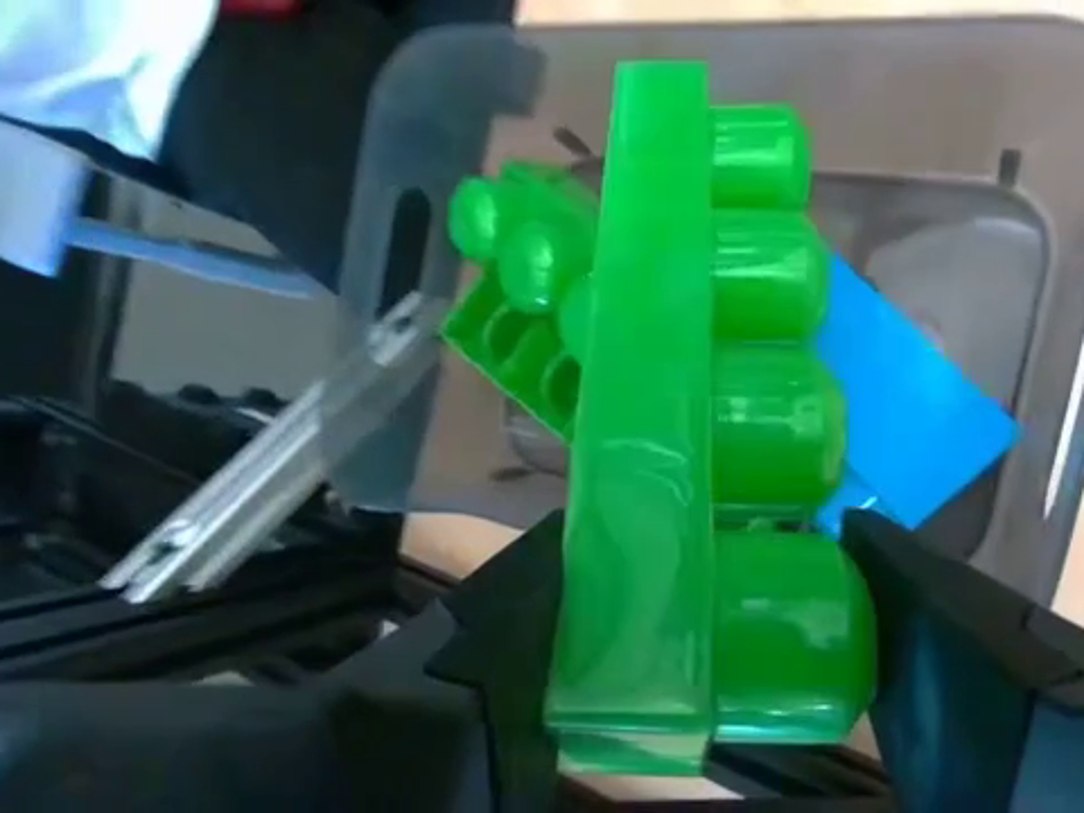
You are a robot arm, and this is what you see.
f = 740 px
Prompt: Look at the blue block @ x=931, y=430: is the long green bar to its left or its right in the photo?
Response: left

Prompt: depth check: moving the blue block @ x=931, y=430 to the long green bar, does it go closer to the camera or farther from it?
Response: closer

Prompt: For the long green bar to reach the blue block @ x=931, y=430, which vertical direction in the image does it need to move?
Response: up

Prompt: With the gripper camera view in mind, would the long green bar be wider than 40 mm?
Response: nope

